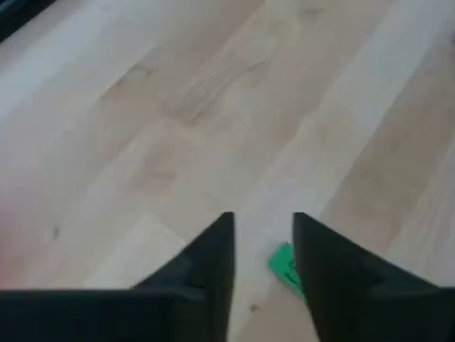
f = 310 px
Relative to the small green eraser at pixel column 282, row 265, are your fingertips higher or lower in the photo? Higher
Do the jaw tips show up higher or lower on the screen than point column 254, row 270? Higher
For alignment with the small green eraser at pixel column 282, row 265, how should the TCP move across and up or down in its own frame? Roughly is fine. 0.02 m to the right / 0.06 m down
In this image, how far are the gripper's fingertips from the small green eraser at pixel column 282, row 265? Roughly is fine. About 0.09 m
